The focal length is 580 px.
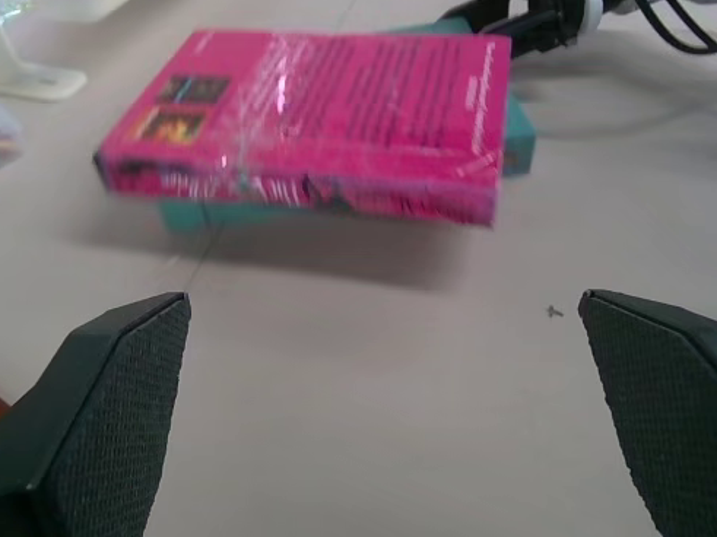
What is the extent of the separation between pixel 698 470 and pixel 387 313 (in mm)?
229

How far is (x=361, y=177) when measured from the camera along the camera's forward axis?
279 mm

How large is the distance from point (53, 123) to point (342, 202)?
0.300 metres

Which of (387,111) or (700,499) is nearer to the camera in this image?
(700,499)

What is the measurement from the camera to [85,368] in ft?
0.219

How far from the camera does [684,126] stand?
1.260 feet

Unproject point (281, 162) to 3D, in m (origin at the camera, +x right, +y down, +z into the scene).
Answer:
(-0.039, -0.054, 0.290)

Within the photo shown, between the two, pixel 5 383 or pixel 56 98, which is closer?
pixel 5 383

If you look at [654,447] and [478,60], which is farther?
[478,60]

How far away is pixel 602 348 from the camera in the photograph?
3.87 inches

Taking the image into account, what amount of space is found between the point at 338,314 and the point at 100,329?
226 millimetres

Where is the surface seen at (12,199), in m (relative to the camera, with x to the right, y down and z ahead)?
(-0.243, -0.049, 0.390)

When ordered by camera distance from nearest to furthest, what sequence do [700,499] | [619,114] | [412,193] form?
[700,499]
[412,193]
[619,114]

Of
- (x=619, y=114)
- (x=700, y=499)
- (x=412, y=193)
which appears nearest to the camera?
(x=700, y=499)

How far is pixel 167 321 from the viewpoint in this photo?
0.089 meters

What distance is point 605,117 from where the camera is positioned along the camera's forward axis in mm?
395

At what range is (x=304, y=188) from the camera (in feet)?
0.943

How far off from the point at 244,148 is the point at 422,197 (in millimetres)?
98

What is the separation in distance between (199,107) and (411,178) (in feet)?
0.453

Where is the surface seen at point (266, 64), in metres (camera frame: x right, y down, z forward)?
(-0.057, -0.127, 0.354)

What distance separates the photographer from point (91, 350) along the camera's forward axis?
0.231 ft

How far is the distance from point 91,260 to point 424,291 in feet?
0.661

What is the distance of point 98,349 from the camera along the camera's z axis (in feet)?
0.232
